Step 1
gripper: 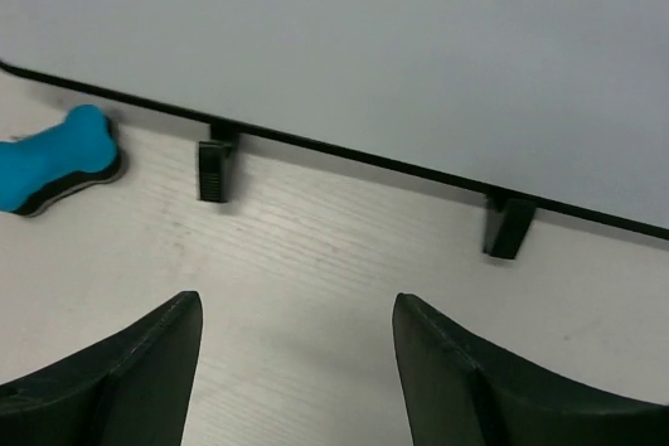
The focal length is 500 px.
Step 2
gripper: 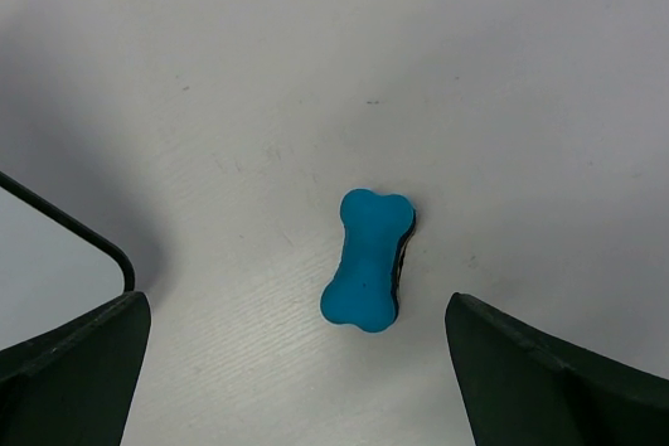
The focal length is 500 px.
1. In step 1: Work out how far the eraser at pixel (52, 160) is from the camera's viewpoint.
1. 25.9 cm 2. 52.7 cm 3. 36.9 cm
1.
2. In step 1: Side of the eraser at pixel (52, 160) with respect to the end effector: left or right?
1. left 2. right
1.
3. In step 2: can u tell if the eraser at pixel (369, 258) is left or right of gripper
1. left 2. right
2.
